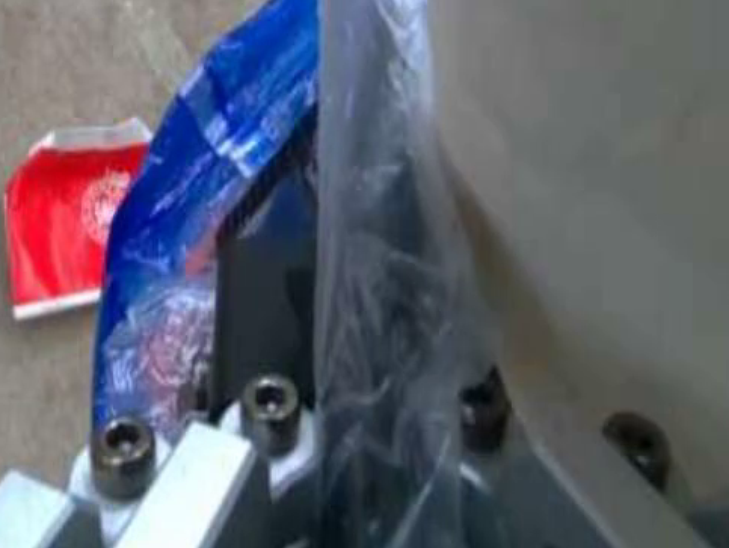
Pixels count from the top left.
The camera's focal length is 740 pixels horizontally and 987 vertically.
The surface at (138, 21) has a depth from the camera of 708 millimetres.
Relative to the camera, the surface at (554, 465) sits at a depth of 88 millimetres.
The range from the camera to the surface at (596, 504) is 84 millimetres.
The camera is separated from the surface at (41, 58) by 636 millimetres.
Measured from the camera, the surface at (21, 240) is 527 millimetres away.
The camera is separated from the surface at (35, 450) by 510 millimetres.
